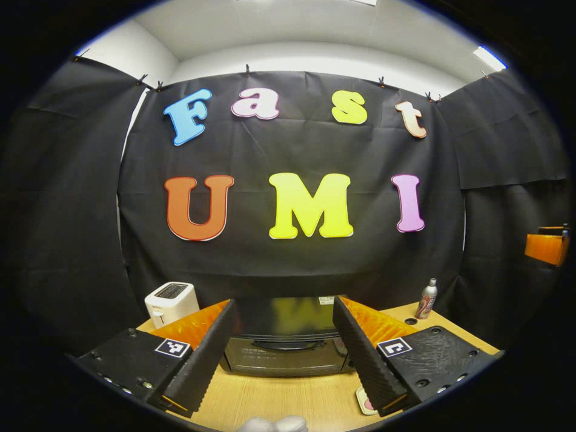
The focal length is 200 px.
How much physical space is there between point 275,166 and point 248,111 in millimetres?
346

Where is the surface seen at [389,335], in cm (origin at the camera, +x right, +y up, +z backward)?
(5.4, -7.2, -7.4)

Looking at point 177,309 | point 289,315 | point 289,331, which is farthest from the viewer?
point 177,309

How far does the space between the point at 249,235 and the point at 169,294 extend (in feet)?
1.274

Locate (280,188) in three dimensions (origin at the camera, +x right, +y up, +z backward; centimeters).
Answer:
(-2.9, 12.4, -76.6)

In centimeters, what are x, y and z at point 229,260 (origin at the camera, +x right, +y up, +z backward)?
(-22.5, -19.6, -70.6)

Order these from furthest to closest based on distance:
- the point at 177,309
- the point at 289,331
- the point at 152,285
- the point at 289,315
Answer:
the point at 152,285
the point at 177,309
the point at 289,315
the point at 289,331

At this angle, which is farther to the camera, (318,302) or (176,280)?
(176,280)

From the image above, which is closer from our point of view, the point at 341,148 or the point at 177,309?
the point at 177,309

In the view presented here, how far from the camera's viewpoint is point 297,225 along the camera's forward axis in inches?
29.91

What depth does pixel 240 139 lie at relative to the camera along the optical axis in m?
0.759

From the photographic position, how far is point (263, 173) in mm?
766

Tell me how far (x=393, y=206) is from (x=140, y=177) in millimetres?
1129

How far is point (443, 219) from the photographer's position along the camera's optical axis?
0.734 metres

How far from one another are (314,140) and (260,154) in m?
0.245

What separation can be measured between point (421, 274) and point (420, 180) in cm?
51.5

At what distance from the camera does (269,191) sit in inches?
29.89

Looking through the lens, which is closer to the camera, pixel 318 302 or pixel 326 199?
pixel 318 302

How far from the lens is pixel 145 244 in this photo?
0.651 m

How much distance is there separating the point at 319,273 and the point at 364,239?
238mm

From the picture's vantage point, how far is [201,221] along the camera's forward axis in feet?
2.381

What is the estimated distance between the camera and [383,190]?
29.93 inches

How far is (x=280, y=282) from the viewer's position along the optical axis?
70.4cm
